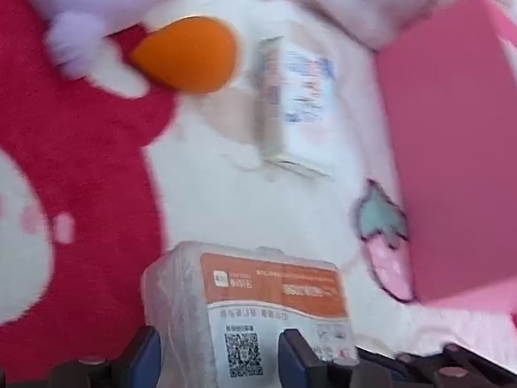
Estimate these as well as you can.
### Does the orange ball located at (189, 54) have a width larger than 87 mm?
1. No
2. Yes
1.

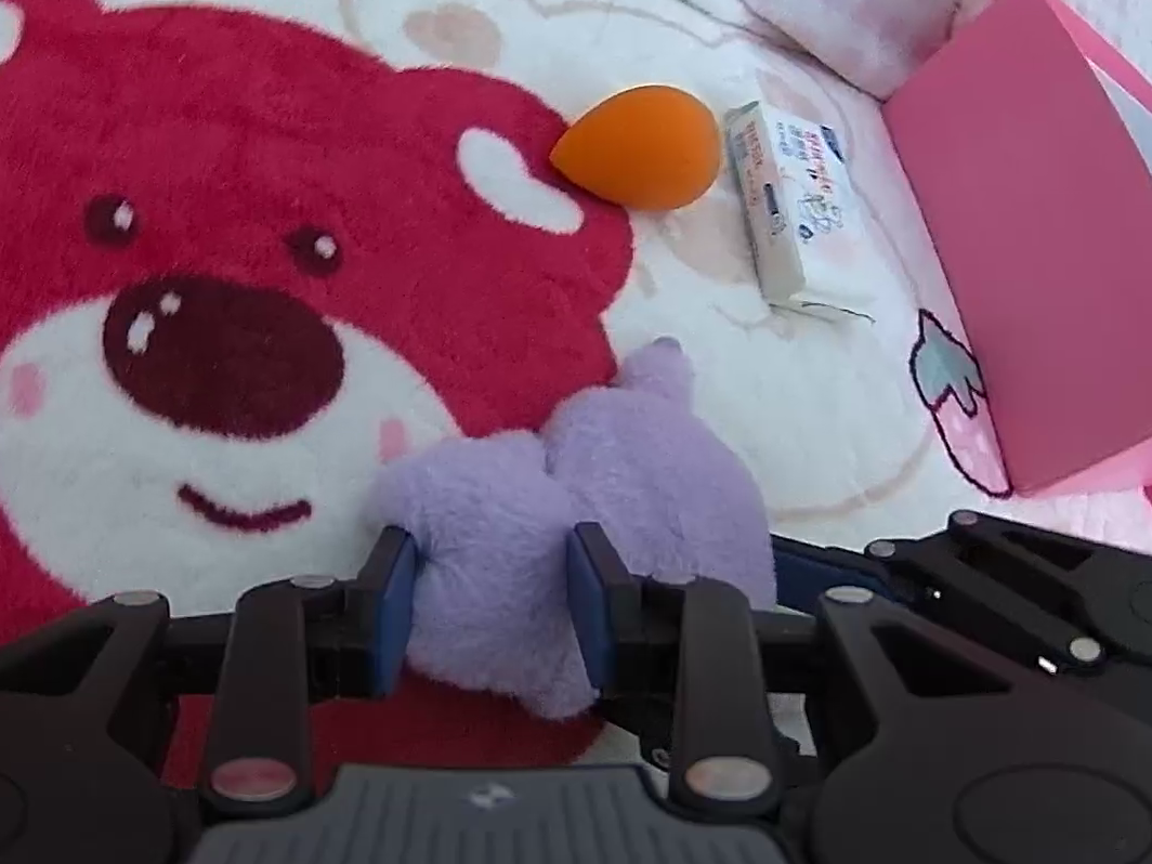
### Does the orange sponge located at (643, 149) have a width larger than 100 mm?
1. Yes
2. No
2.

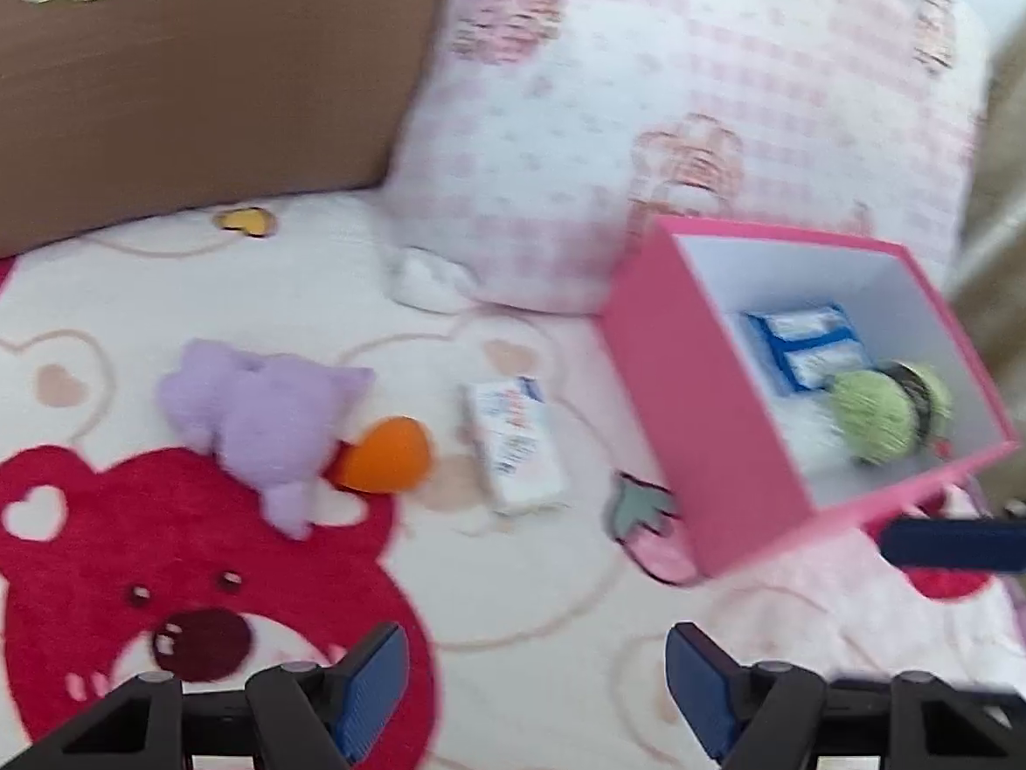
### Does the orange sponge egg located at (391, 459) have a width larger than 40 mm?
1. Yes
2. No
1.

